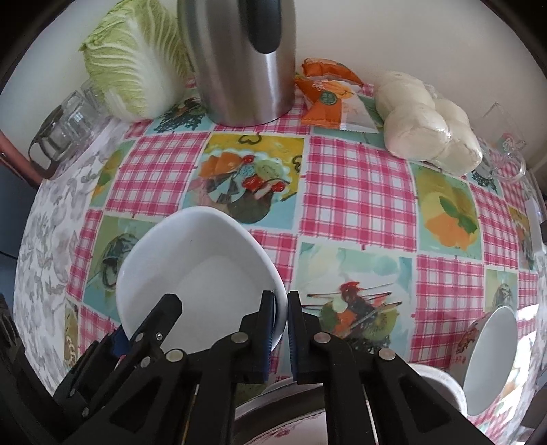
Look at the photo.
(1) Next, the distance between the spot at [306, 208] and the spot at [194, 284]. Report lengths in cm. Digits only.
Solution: 12.4
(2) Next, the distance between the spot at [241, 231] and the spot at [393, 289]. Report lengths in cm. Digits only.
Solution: 14.5
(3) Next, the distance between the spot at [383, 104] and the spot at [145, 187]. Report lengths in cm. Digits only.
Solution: 30.7
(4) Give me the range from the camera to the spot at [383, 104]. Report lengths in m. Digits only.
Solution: 0.194
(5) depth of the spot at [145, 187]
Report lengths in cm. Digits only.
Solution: 20.9
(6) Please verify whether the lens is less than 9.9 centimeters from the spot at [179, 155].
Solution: no
